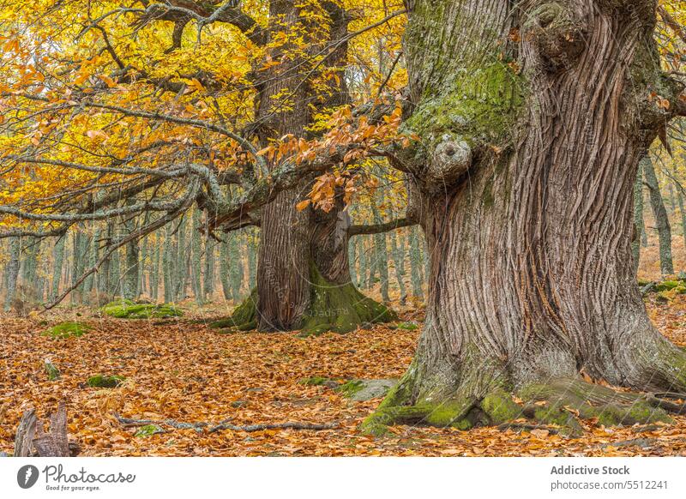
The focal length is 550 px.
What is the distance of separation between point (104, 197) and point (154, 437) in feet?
24.8

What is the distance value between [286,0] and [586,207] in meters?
8.22

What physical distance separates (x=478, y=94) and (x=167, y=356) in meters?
6.66

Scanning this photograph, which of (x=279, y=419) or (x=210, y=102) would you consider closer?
(x=279, y=419)

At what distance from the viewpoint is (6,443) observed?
446 cm

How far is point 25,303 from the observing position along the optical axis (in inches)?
634

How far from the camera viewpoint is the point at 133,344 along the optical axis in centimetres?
1027

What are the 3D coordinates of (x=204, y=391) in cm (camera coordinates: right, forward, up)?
(-166, 666, -170)

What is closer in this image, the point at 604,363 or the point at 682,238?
the point at 604,363

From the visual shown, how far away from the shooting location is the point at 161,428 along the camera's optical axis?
4816 mm

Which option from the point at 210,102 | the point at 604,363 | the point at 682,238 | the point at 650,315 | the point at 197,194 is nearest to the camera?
the point at 604,363

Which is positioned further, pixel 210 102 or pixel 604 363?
pixel 210 102

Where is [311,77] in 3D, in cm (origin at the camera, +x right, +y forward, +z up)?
(-62, 1094, 339)

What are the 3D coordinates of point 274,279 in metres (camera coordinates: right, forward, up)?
(-1.40, 11.36, -0.61)

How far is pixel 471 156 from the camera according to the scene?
467cm

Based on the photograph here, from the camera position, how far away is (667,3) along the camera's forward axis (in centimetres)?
758

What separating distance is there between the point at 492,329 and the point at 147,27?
31.1 feet

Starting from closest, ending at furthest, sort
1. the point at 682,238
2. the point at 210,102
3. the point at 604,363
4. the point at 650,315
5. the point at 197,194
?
the point at 604,363 < the point at 197,194 < the point at 210,102 < the point at 650,315 < the point at 682,238

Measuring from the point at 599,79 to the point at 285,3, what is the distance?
7850 mm

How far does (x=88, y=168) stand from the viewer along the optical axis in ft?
19.2

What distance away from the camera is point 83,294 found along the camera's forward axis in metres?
23.0

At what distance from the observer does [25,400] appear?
19.4 ft

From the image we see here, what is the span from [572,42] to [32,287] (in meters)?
19.1
